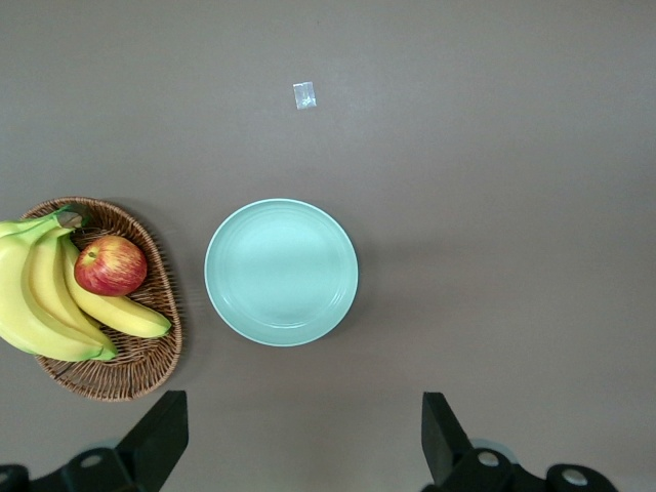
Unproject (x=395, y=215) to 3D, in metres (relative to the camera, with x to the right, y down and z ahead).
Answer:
(0.083, -0.045, 0.517)

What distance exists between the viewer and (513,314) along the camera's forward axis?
0.542m

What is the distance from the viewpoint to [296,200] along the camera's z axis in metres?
0.488

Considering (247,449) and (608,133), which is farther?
(247,449)

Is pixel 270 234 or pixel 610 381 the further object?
pixel 610 381

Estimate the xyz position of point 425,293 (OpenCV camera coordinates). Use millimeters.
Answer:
(128, 58, 538)

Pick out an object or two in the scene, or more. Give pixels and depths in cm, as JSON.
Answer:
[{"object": "basket", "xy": [155, 350], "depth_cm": 54.0}]

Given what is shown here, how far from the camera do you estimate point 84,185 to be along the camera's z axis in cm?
50.7

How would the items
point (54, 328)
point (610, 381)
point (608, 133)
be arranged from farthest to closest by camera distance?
1. point (610, 381)
2. point (608, 133)
3. point (54, 328)

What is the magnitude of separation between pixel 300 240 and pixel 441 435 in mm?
410

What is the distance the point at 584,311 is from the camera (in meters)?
0.542

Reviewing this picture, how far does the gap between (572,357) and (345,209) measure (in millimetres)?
382

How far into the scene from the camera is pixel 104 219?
49.6 cm

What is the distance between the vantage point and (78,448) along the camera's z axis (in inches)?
23.04

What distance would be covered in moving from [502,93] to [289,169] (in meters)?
0.279

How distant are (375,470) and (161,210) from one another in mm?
485

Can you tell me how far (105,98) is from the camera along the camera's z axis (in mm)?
487

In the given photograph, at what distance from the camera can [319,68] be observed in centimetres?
48.0
